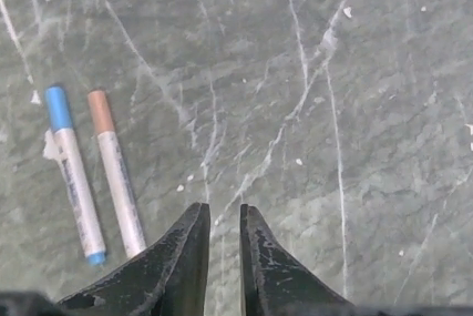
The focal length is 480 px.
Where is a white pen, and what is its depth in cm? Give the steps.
Location: (61, 122)
Opposite edges: (51, 87), (98, 264)
Span in pixels = √((98 - 51)² + (264 - 87)²) = 183 px
True span ≈ 12.3 cm
Depth = focal length · true span / span in pixels = 480 · 12.3 / 183 = 32.3 cm
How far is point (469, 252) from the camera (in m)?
0.389
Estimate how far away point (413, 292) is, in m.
0.370
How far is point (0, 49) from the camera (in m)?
0.331
